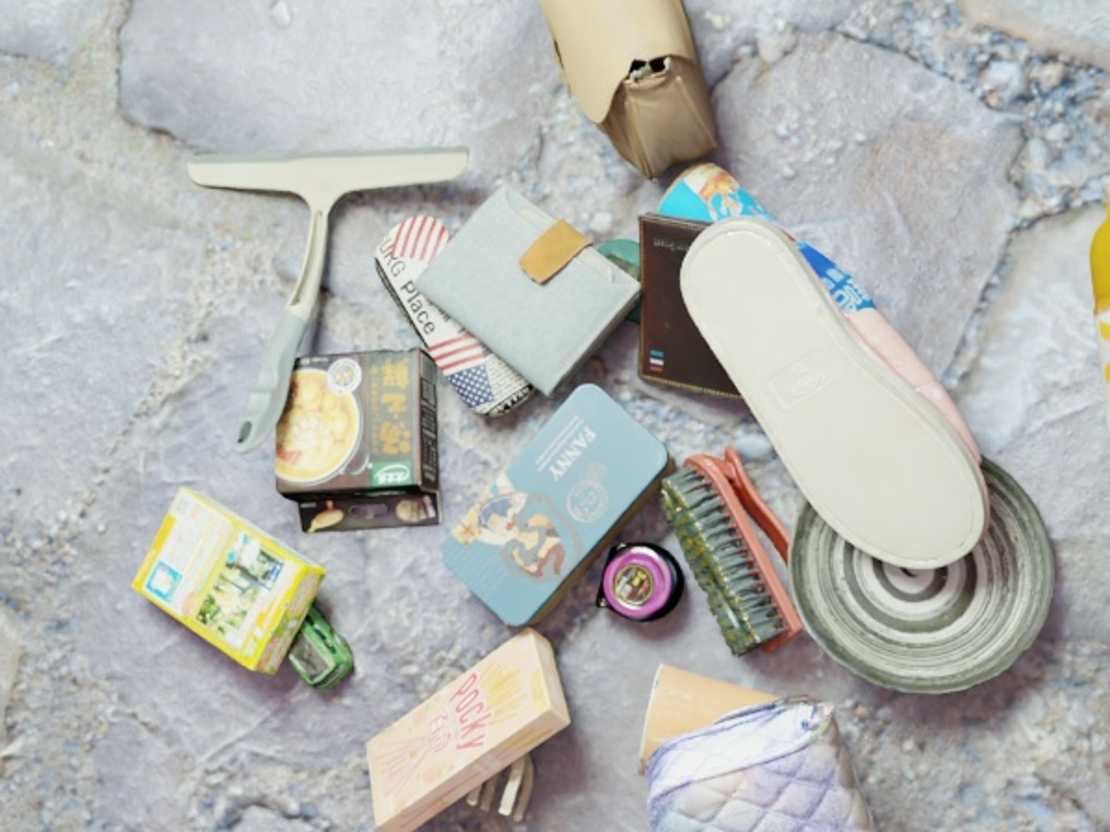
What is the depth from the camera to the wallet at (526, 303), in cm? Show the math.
Edge pixels: (458, 229), (599, 346)
Real size parallel to the image plane ≈ 12.9 cm
Size in the image = √((599 - 458)² + (346 - 229)²) = 183 px
Focal length ≈ 1700 px
Distance from the camera = focal length × real size / size in the image = 1700 × 12.9 / 183 = 119.8 cm
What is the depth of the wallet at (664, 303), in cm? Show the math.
Edge pixels: (690, 219), (689, 392)
Real size parallel to the image plane ≈ 12.0 cm
Size in the image = √((690 - 689)² + (392 - 219)²) = 173 px
Distance from the camera = focal length × real size / size in the image = 1700 × 12.0 / 173 = 117.9 cm
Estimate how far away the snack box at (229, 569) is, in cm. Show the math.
Edge pixels: (155, 537), (300, 627)
Real size parallel to the image plane ≈ 12.5 cm
Size in the image = √((300 - 155)² + (627 - 537)²) = 171 px
Distance from the camera = focal length × real size / size in the image = 1700 × 12.5 / 171 = 124.3 cm
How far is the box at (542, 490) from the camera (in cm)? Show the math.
Edge pixels: (634, 418), (475, 597)
Real size parallel to the image plane ≈ 17.0 cm
Size in the image = √((634 - 475)² + (597 - 418)²) = 239 px
Distance from the camera = focal length × real size / size in the image = 1700 × 17.0 / 239 = 120.9 cm
